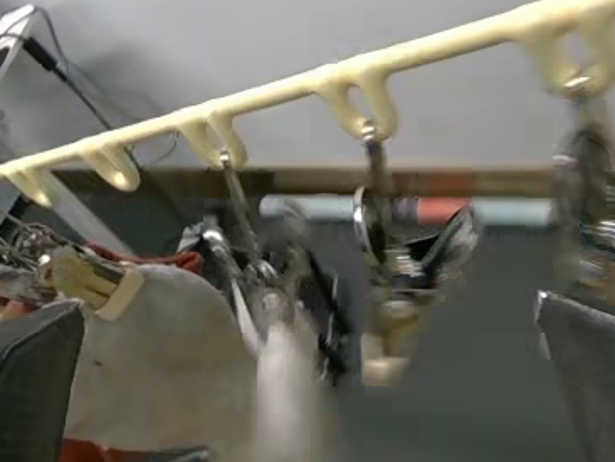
Would you say the surface at 12,338 lies more than 6 cm from where the camera is?
[1] No
[2] Yes
2
What's the camera's distance to the surface at 583,351?
[1] 9.6 cm
[2] 19.7 cm
[3] 40.6 cm
1
Report the depth value at the surface at 49,370.
[1] 0.8 cm
[2] 8.6 cm
[3] 1.8 cm
[4] 3.9 cm
2
What's the spatial distance between the surface at 46,370 and the surface at 12,338?
0.9 cm
